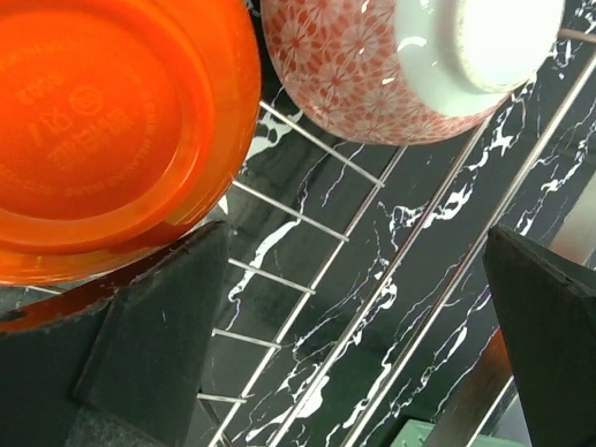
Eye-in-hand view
Please tell me the depth of the dish rack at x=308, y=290 as seen from the camera. Answer in centimeters. Digits only.
24.2
In this picture, the dish rack is left of the gripper or right?
left
